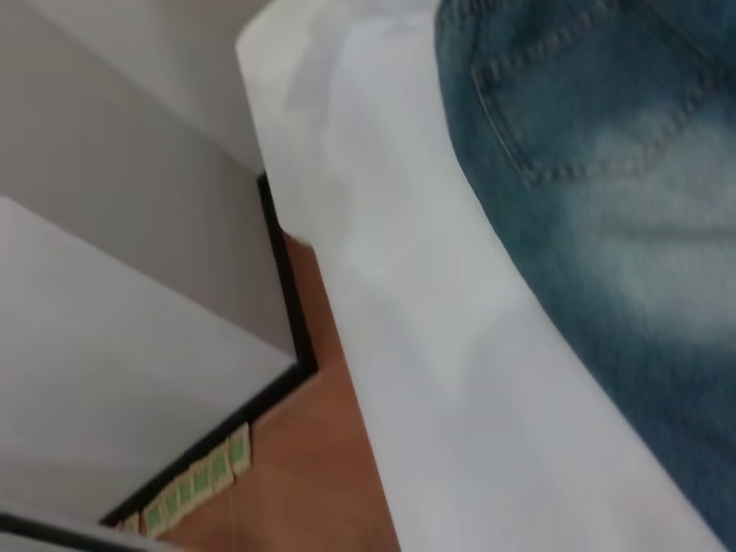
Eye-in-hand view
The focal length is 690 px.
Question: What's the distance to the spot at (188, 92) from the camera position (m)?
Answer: 1.86 meters.

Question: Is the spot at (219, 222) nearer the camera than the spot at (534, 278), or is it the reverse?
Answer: The spot at (534, 278).

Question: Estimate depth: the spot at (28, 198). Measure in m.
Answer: 1.19 meters.

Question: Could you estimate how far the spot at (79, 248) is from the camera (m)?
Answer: 1.25 meters.

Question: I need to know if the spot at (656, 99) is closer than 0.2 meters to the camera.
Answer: No.

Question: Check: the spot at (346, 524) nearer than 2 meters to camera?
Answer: Yes.

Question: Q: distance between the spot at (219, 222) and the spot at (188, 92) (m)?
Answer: 0.39 meters.

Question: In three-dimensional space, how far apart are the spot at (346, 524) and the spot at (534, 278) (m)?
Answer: 1.09 meters.

